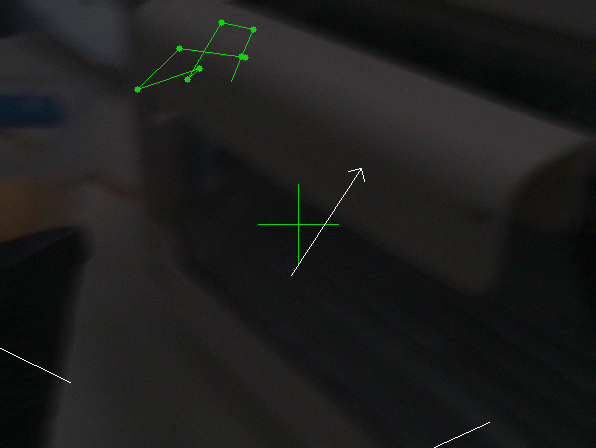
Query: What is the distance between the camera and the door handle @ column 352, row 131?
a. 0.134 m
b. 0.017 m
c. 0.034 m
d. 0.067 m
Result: a. 0.134 m
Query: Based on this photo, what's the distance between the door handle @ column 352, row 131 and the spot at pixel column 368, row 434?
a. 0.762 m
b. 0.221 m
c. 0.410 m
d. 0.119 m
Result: d. 0.119 m
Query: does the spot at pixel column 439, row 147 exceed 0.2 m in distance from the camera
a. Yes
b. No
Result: b. No
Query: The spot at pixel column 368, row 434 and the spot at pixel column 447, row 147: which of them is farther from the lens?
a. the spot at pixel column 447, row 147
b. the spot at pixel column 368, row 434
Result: b. the spot at pixel column 368, row 434
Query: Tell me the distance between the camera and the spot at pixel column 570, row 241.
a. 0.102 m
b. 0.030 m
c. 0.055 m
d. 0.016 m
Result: a. 0.102 m
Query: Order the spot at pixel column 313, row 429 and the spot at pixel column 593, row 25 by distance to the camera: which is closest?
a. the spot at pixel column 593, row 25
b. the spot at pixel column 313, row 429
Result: a. the spot at pixel column 593, row 25
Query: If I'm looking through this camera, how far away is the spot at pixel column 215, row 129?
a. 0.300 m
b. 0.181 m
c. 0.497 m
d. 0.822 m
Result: b. 0.181 m
